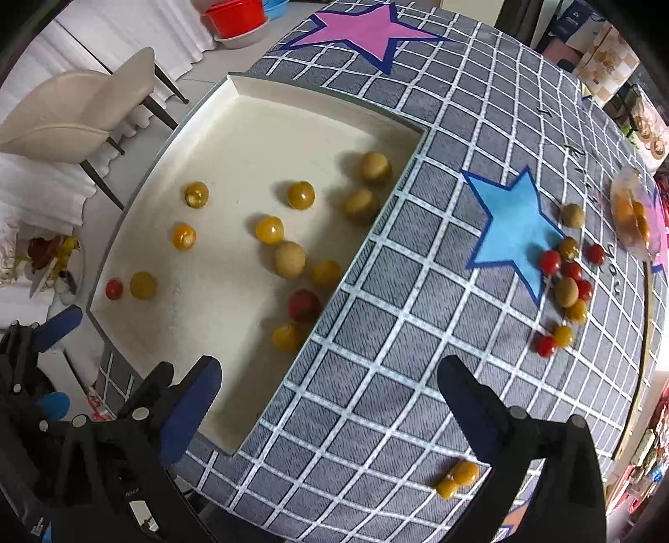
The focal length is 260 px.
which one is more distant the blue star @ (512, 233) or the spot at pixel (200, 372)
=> the blue star @ (512, 233)
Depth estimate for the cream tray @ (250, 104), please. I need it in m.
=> ~0.212 m
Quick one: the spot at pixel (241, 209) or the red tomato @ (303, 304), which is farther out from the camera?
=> the spot at pixel (241, 209)
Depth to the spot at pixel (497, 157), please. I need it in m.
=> ~0.184 m
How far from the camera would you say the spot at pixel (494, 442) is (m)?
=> ~0.055 m
